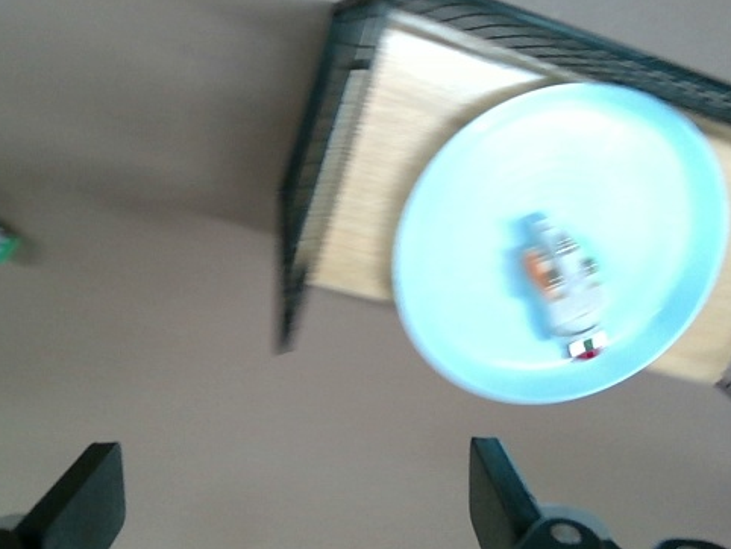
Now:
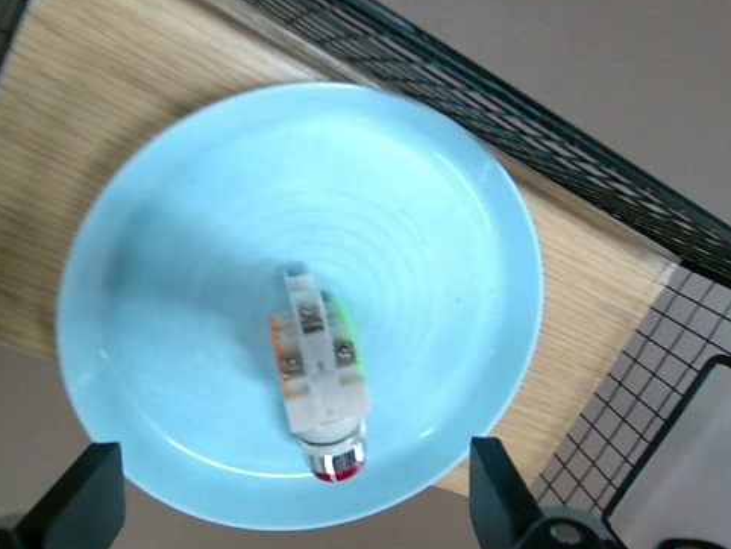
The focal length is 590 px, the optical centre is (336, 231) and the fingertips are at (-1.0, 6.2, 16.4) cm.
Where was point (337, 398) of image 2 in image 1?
[585, 298]
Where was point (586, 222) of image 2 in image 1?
out of view
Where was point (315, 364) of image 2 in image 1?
[569, 276]
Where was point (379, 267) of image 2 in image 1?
[598, 206]
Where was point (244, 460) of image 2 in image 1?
[509, 357]
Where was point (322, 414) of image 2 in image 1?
[576, 311]
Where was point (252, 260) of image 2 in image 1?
[508, 213]
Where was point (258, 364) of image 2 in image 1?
[516, 287]
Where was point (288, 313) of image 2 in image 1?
[542, 245]
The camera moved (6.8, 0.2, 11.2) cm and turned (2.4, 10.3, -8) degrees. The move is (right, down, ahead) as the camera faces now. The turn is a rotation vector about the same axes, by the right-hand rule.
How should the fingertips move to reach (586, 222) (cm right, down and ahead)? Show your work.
Same point in image 1: out of view, so can't triangulate
Depth ≈ 26.1 cm
Right of the camera = (x − centre x) × depth ÷ focal length = (586 − 336) × 26.1 ÷ 590 = 11.1 cm
Down from the camera = (y − centre y) × depth ÷ focal length = (222 − 231) × 26.1 ÷ 590 = -0.4 cm
Offset = (right, down, depth) − fingertips = (11.1, -0.4, 26.1) − (-1.0, 6.2, 16.4) = (12.1, -6.6, 9.7) cm
Is that point where the fingertips would close? no
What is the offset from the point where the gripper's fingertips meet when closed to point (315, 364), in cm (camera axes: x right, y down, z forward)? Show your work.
Same point in image 1: (569, 276)
Lens distortion: small
Corrected for the turn = (569, 276) rotated by (-2.4, -10.3, 8) degrees = (445, 321)
Parallax in x = 445 − 315 = 130 px
Pixels from centre = 445 − 336 = 109 px
Depth = (focal length × move right − pixels from centre × move ahead) ÷ parallax = (590 × 6.8 − 109 × 11.2) ÷ 130 = (4012 − 1220.8) ÷ 130 = 2791.2 ÷ 130 = 21.5 cm
Right of the camera = (x − centre x) × depth ÷ focal length = (315 − 336) × 21.5 ÷ 590 = -0.8 cm
Down from the camera = (y − centre y) × depth ÷ focal length = (364 − 231) × 21.5 ÷ 590 = 4.8 cm
Offset = (right, down, depth) − fingertips = (-0.8, 4.8, 21.5) − (-1.0, 6.2, 16.4) = (0.2, -1.4, 5.1) cm
Is that point where the fingertips would close? no
